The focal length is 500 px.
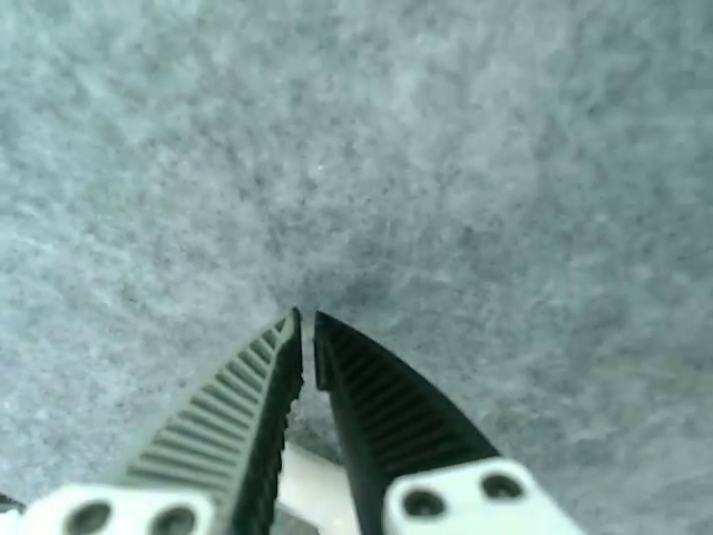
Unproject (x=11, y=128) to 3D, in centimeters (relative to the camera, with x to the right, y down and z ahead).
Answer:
(-7.5, -3.1, 10.9)

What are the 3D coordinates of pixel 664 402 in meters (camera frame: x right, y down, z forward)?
(0.078, 0.033, 0.128)

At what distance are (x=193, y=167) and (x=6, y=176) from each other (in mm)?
46

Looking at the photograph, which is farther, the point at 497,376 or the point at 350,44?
the point at 497,376

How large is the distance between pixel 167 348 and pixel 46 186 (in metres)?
0.050

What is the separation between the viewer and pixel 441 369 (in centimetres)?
13.0

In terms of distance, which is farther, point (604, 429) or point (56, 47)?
point (604, 429)

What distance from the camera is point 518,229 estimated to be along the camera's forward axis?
0.106 metres

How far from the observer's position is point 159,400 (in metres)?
0.150

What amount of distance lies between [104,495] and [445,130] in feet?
0.275

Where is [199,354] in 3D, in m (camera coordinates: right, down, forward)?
(-0.043, 0.023, 0.138)

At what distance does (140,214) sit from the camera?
0.382ft

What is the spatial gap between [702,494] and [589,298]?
0.084 meters

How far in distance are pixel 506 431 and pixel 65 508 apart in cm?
10.9

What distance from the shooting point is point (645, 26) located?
0.085 meters

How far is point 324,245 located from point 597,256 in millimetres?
59

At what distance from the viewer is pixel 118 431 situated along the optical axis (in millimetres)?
161

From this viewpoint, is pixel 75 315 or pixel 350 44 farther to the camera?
pixel 75 315

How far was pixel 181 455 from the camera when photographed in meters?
0.085

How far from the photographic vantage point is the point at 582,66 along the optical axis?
8.8 cm

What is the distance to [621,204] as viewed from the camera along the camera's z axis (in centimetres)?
10.1
